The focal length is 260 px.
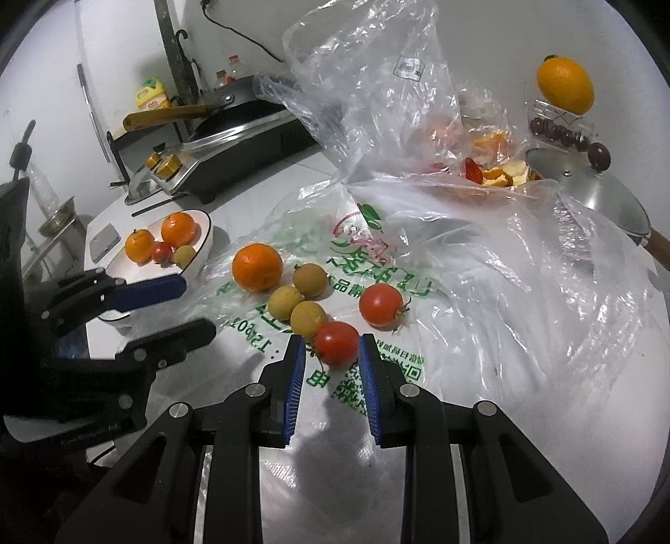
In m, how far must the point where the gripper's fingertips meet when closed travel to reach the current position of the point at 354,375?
0.03

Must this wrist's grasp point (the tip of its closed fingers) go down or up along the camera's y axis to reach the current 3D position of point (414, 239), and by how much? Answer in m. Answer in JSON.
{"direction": "up", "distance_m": 0.058}

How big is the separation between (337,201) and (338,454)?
17.7 cm

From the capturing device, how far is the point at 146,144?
922 millimetres

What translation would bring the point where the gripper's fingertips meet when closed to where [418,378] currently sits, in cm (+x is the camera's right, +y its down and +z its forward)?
(5.0, 2.6, 0.8)

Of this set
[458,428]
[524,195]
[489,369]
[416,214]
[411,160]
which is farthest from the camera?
[411,160]

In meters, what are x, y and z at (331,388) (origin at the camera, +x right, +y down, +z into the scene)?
(0.000, 0.069, 0.144)

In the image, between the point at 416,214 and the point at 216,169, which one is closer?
the point at 416,214

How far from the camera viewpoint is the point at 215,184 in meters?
0.35

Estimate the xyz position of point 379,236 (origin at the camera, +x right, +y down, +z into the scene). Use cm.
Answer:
(3.4, -2.6, 18.3)

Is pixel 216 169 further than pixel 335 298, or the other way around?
pixel 216 169

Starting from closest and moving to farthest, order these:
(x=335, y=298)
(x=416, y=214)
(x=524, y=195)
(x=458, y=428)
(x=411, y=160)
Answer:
1. (x=458, y=428)
2. (x=524, y=195)
3. (x=416, y=214)
4. (x=335, y=298)
5. (x=411, y=160)

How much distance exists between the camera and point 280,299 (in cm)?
17.3

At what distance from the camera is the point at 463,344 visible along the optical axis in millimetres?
141

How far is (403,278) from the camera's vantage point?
0.19 meters

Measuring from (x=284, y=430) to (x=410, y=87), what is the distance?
0.31 metres

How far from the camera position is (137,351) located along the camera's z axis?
0.307 ft

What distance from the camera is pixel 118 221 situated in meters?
0.45

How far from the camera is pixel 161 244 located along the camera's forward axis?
24.4 centimetres

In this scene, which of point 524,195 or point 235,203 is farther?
point 235,203

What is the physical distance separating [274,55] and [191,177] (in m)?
0.58

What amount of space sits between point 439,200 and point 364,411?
0.438 ft

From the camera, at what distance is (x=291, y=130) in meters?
0.39

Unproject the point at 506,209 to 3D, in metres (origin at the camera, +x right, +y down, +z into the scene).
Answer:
(0.089, -0.032, 0.106)

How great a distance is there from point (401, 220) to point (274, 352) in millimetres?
124

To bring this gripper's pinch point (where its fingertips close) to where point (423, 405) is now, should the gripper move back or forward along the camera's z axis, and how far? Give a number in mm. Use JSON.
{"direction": "back", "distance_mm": 60}

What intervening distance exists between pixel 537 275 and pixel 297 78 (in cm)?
31.8
